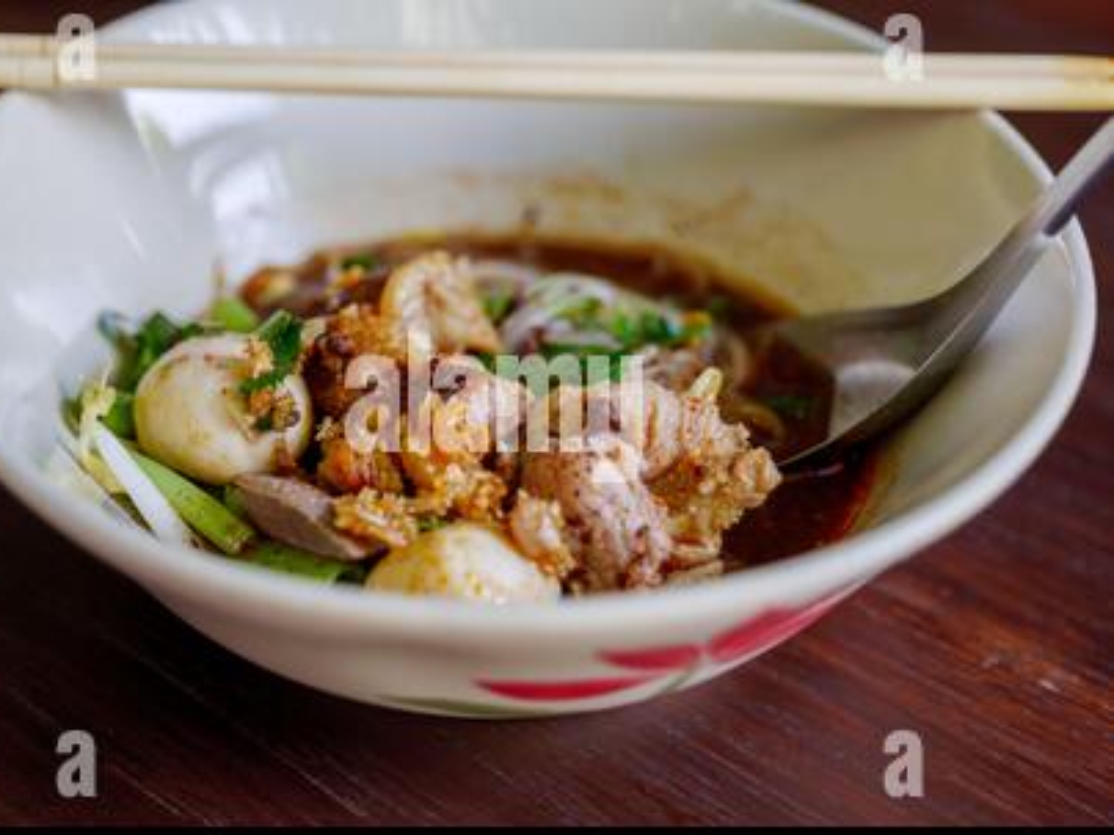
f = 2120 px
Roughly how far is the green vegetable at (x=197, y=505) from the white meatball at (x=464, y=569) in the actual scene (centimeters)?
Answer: 5.5 centimeters
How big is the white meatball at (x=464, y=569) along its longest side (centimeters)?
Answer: 2.6 centimeters
